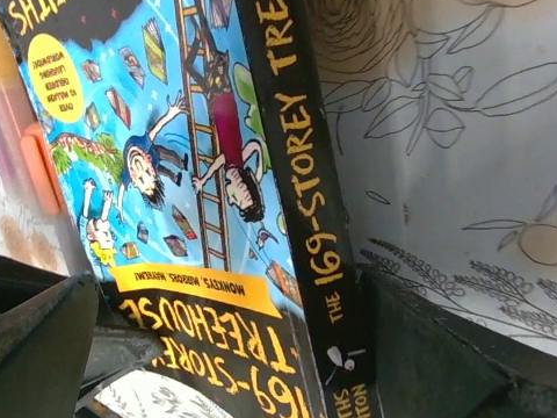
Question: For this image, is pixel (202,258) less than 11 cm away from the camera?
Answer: no

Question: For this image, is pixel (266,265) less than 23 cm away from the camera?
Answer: yes

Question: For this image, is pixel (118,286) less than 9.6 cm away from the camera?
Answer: no

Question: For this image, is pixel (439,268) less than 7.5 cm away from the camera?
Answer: no

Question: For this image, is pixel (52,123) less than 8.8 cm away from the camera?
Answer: no

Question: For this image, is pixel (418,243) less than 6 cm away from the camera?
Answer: no

